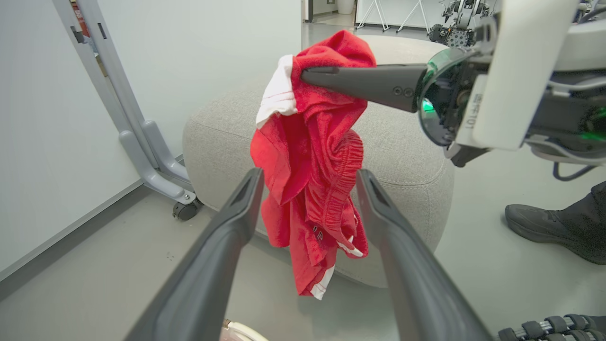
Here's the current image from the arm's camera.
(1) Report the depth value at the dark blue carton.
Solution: Not in frame.
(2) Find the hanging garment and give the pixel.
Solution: <307, 157>
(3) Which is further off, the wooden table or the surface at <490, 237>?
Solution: Not in this picture.
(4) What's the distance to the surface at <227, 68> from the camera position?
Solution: 91.4 cm.
